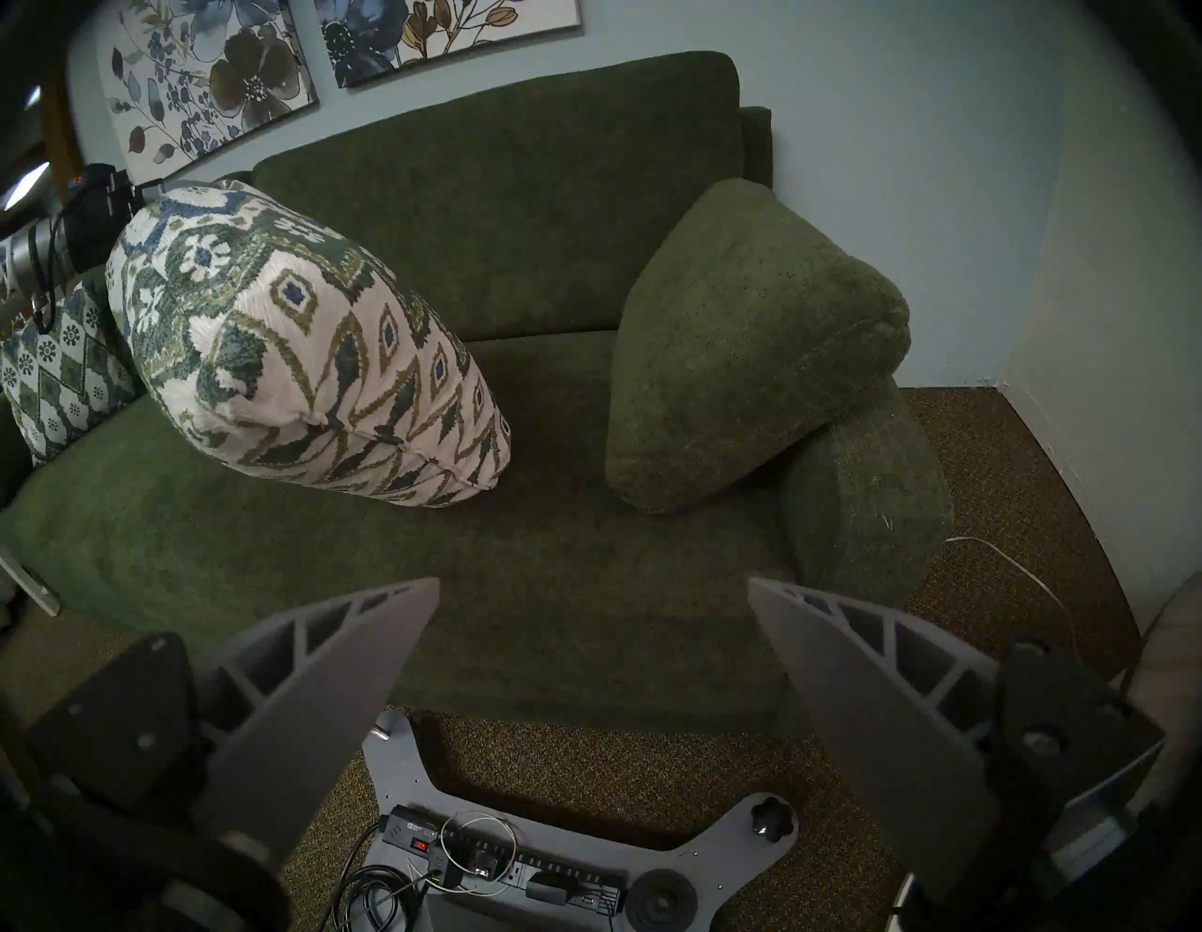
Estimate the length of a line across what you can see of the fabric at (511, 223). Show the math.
Actual size ≈ 44.0 cm
Opposite edges: (488, 90), (531, 334)
Apparent size = √((531 - 488)² + (334 - 90)²) = 248 px
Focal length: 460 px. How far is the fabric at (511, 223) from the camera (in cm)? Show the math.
Distance from the camera = focal length × actual size / apparent size = 460 × 44.0 / 248 = 81.6 cm
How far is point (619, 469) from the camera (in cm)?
42.6
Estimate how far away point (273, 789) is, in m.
0.057
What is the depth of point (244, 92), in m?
0.935
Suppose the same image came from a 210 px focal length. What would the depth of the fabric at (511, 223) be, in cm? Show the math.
Distance from the camera = focal length × actual size / apparent size = 210 × 44.0 / 248 = 37.3 cm
